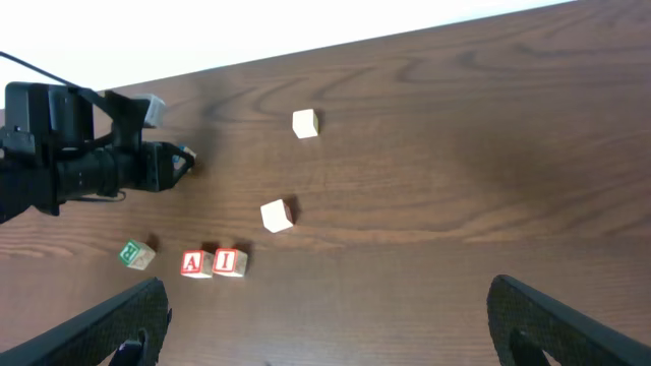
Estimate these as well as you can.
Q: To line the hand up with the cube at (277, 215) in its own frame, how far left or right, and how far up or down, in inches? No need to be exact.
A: It's 2 inches left and 6 inches down in the gripper's frame.
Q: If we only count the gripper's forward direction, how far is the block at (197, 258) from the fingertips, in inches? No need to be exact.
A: Around 11 inches to go.
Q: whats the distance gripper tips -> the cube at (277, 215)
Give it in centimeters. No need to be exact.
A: About 34 centimeters from the cube at (277, 215).
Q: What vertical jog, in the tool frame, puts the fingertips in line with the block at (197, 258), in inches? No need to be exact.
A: You'd move 8 inches down.
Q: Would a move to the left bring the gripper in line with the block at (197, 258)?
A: yes
